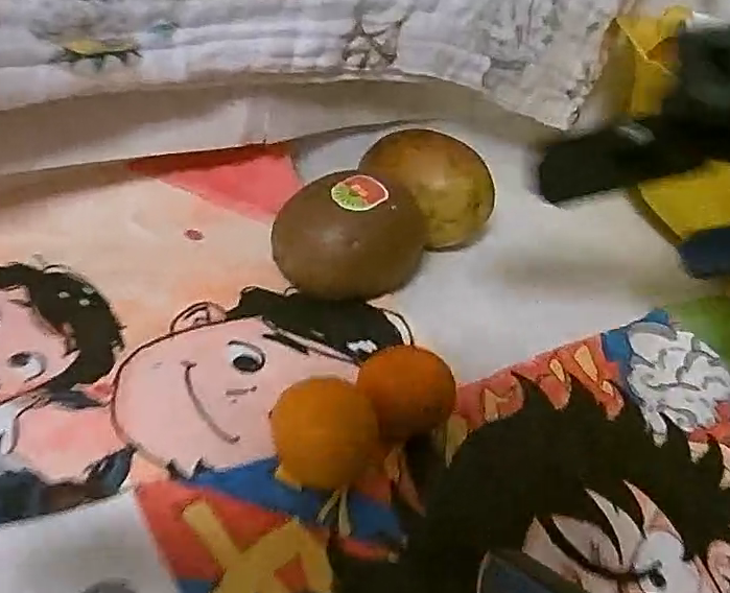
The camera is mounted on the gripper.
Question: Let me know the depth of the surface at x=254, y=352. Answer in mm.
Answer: 286 millimeters.

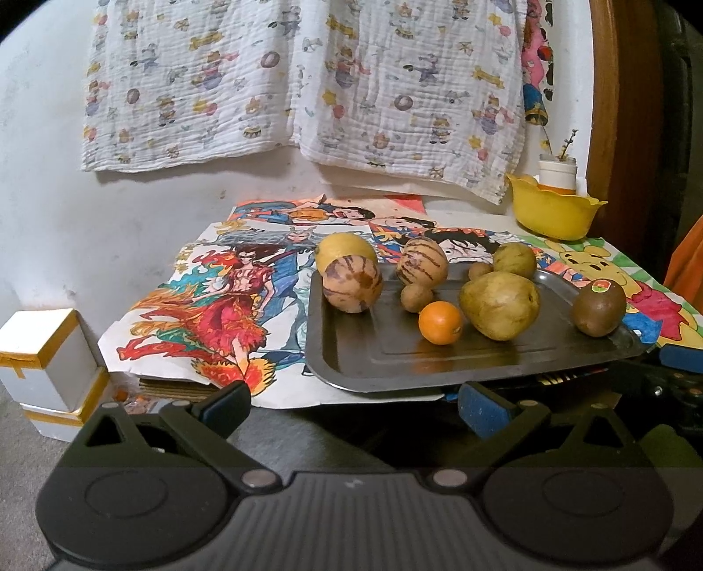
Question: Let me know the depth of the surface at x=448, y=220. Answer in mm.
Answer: 601 millimeters.

